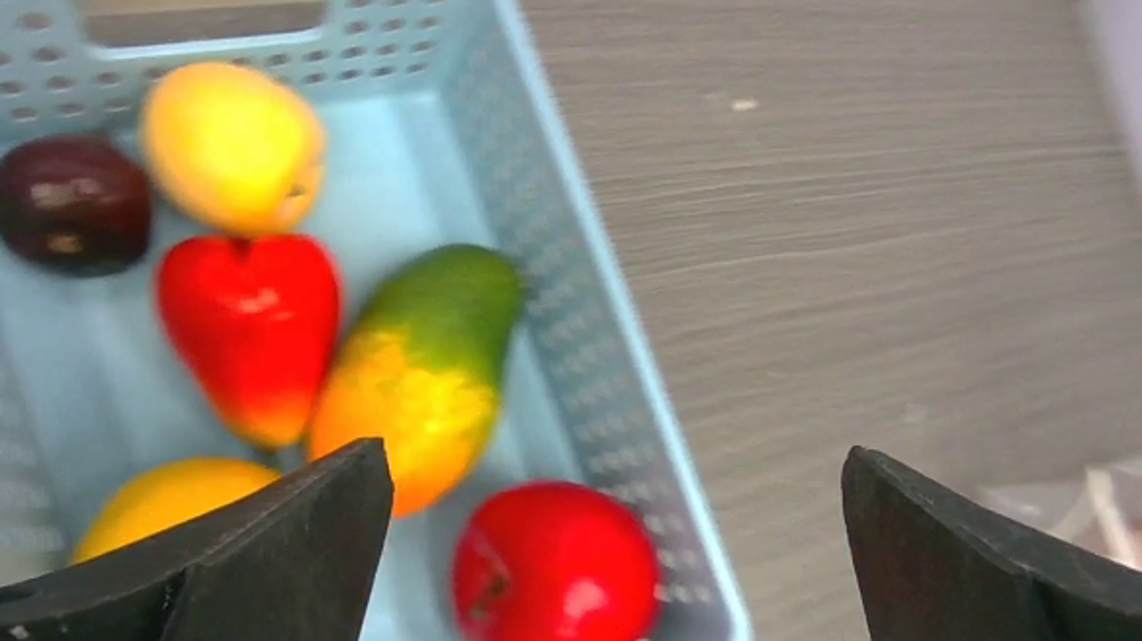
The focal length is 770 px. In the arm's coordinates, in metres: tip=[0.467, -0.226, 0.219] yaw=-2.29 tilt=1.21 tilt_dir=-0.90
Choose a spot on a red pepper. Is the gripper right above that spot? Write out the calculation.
Red pepper: pixel (249, 307)
Going straight down, the gripper lands at: (419, 529)
Gap right in the image ≈ -0.074 m
Gap up in the image ≈ 0.066 m
Image right, in the arm's axes = (cos(yaw), sin(yaw)) = (cos(-2.29), sin(-2.29)) = (-0.659, -0.752)
Image up, in the arm's axes = (-sin(yaw), cos(yaw)) = (0.752, -0.659)
Move = gap right × image right + gap up × image up = -0.074 × (-0.659, -0.752) + 0.066 × (0.752, -0.659) = (0.098, 0.012) m
Goal = tip + move = (0.467, -0.226) + (0.098, 0.012) = (0.565, -0.214) m
Distance to move = √(0.098² + 0.012²) = 0.099 m
Lined up (within 0.02 m)? 0.099 ≥ 0.02, so no
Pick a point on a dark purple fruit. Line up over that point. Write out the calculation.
Dark purple fruit: pixel (75, 200)
Going straight down, the gripper lands at: (419, 529)
Gap right in the image ≈ -0.130 m
Gap up in the image ≈ 0.099 m
Image right, in the arm's axes = (cos(yaw), sin(yaw)) = (cos(-2.29), sin(-2.29)) = (-0.659, -0.752)
Image up, in the arm's axes = (-sin(yaw), cos(yaw)) = (0.752, -0.659)
Move = gap right × image right + gap up × image up = -0.130 × (-0.659, -0.752) + 0.099 × (0.752, -0.659) = (0.160, 0.033) m
Goal = tip + move = (0.467, -0.226) + (0.160, 0.033) = (0.627, -0.193) m
Distance to move = √(0.160² + 0.033²) = 0.163 m
Already lined up (within 0.02 m)? 0.163 ≥ 0.02, so no
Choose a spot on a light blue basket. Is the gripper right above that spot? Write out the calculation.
Light blue basket: pixel (419, 69)
Going straight down, the gripper lands at: (419, 529)
Gap right in the image ≈ -0.022 m
Gap up in the image ≈ 0.199 m
Image right, in the arm's axes = (cos(yaw), sin(yaw)) = (cos(-2.29), sin(-2.29)) = (-0.659, -0.752)
Image up, in the arm's axes = (-sin(yaw), cos(yaw)) = (0.752, -0.659)
Move = gap right × image right + gap up × image up = -0.022 × (-0.659, -0.752) + 0.199 × (0.752, -0.659) = (0.164, -0.115) m
Goal = tip + move = (0.467, -0.226) + (0.164, -0.115) = (0.631, -0.341) m
Distance to move = √(0.164² + (-0.115)²) = 0.200 m
Lined up (within 0.02 m)? 0.200 ≥ 0.02, so no
